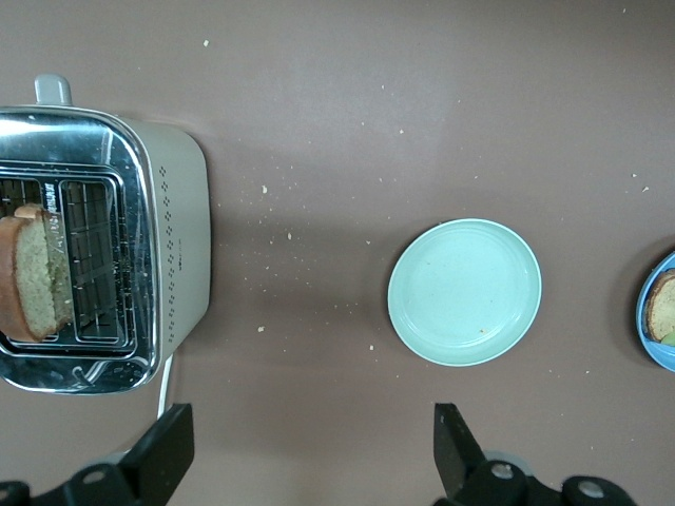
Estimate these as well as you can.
In the camera frame (x right, y down, z forward), what are the coordinates of the bread slice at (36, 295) if the origin is placed at the point where the gripper's fingertips meet? Use inches. [-9.0, -1.3, 6.0]
Taking the point where the gripper's fingers meet when closed as the origin, give the x, y, z location of the toaster in inches along the camera axes, x right, y down, z forward. [-6.4, -4.9, 6.2]
